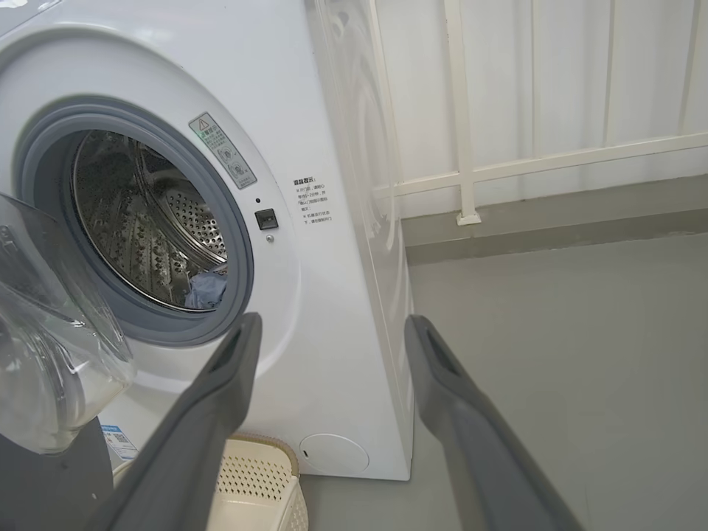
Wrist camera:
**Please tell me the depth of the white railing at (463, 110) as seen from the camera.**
996 millimetres

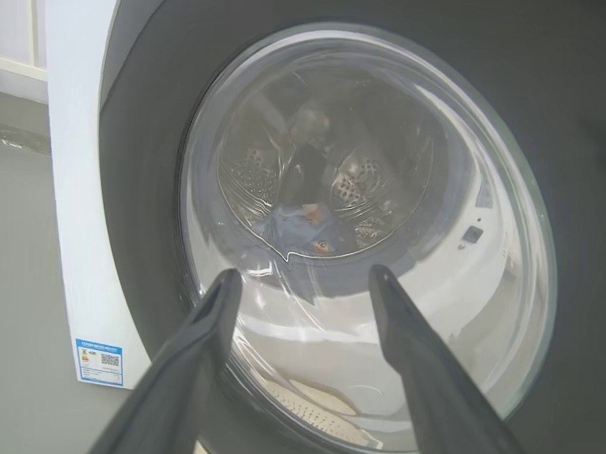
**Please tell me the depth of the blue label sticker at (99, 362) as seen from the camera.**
503 millimetres

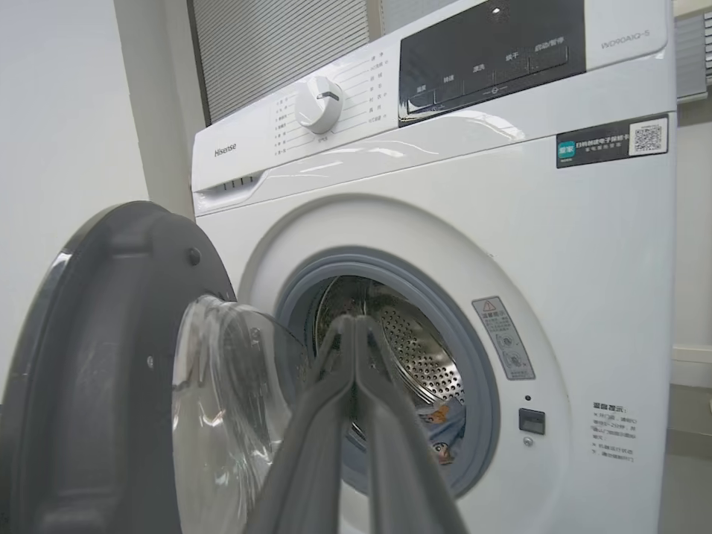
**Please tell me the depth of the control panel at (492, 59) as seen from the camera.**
298 millimetres

